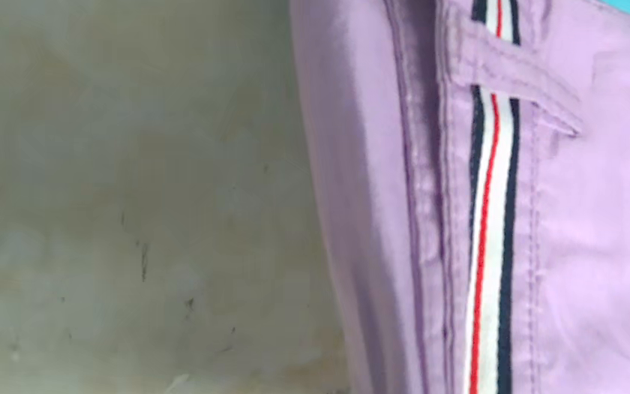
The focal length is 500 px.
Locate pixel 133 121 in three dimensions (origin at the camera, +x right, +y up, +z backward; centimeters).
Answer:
(-8.0, 3.3, -26.3)

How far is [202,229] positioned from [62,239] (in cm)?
5.4

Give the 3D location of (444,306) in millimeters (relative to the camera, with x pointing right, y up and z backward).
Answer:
(28, -22, -103)

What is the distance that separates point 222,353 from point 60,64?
0.141 meters

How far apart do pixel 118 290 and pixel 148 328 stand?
0.020m

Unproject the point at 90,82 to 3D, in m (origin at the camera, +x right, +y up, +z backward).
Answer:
(-0.096, 0.049, -0.259)

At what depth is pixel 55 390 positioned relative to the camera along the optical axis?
233 mm

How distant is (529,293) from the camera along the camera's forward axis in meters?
0.120

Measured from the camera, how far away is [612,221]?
0.142 metres

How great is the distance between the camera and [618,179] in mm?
150

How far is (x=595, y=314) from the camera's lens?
0.129 m

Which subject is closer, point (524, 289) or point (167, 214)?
point (524, 289)

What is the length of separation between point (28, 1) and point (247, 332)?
0.551 feet

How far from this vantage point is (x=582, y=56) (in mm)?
147

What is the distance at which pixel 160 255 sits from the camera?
0.256 metres

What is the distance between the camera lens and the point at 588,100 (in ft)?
0.488

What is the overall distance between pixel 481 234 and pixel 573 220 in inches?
1.56

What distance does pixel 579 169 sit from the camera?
0.459ft

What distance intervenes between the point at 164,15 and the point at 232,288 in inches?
5.20
